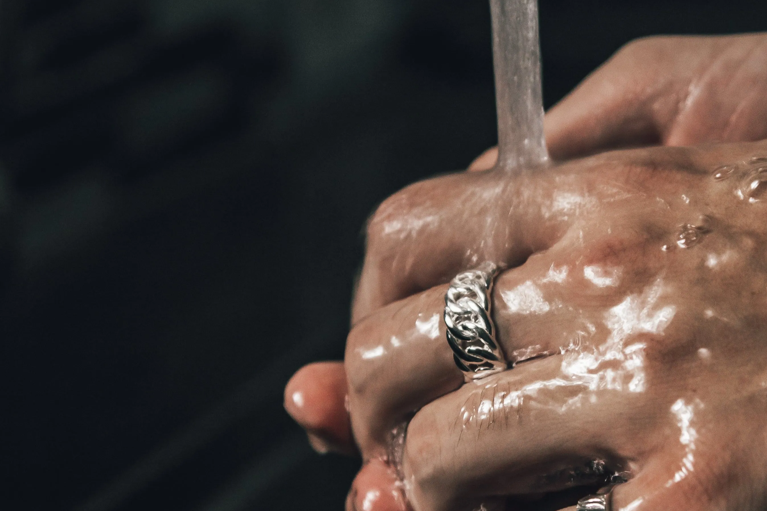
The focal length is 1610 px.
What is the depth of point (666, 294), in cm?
28.1
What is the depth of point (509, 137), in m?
0.325
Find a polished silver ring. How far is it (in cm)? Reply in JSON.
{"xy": [473, 323], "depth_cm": 29.7}
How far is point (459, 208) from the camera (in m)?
0.321
